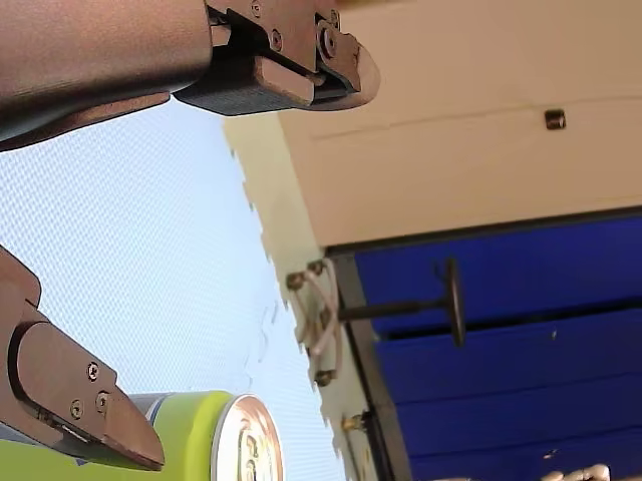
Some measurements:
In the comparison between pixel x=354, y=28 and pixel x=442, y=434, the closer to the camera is pixel x=354, y=28.
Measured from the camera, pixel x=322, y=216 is 9.2 ft away.
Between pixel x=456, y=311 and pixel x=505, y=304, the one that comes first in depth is pixel x=456, y=311.
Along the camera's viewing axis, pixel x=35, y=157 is 1.2 ft out.
